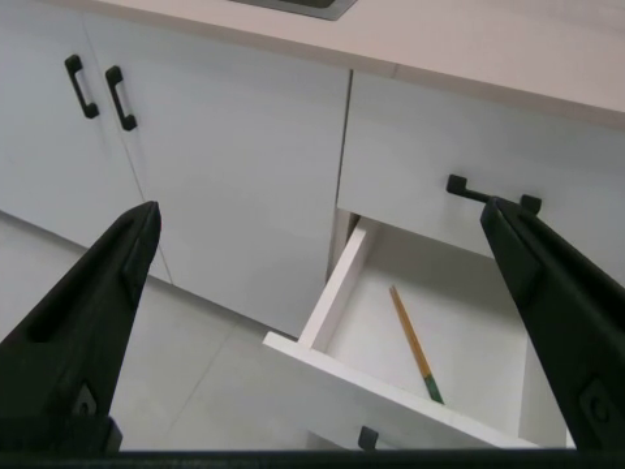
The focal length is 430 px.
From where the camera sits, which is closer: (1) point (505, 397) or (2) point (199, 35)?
(2) point (199, 35)

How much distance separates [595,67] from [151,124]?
0.57m

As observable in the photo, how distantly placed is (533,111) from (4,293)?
1203 millimetres

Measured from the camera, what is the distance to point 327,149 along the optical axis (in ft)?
1.81

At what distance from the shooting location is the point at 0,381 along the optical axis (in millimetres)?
67

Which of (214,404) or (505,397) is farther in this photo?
(214,404)

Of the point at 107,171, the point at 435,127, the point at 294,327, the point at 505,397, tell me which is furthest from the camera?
the point at 294,327

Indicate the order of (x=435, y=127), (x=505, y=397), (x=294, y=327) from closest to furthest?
(x=435, y=127)
(x=505, y=397)
(x=294, y=327)

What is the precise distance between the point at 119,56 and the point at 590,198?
61.8cm

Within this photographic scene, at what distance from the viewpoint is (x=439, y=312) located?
710 millimetres

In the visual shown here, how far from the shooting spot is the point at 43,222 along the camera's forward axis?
1.04 meters

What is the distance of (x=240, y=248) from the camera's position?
0.77 m

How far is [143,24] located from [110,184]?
36.6cm

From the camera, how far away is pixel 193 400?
907 millimetres

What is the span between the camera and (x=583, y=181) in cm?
46.0

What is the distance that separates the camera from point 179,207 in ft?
2.51

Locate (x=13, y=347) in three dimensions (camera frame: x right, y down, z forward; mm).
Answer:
(-53, 20, 73)

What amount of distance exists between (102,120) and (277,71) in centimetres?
36.0

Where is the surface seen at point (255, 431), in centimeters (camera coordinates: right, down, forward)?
(-11.9, 41.3, 87.5)

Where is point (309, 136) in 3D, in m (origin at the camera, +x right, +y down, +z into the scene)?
(-0.005, -0.126, 0.549)

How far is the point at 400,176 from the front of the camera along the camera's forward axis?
0.54 metres

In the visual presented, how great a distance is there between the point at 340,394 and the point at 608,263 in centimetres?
35.3
